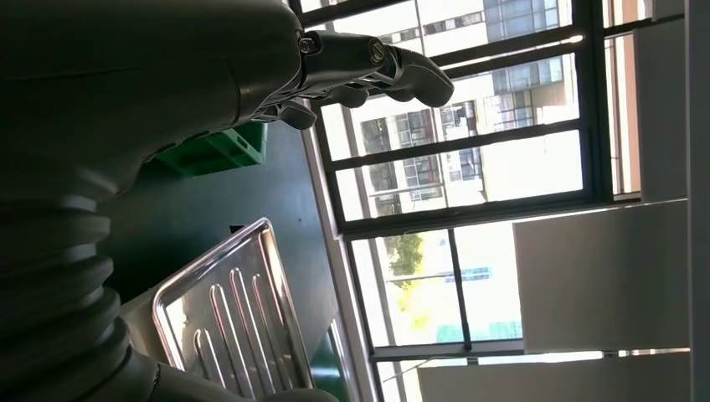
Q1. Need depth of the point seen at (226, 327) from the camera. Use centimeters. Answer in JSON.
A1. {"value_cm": 40}

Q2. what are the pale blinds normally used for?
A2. blocking out sunlight

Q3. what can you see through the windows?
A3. buildings and a tree

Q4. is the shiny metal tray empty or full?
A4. empty

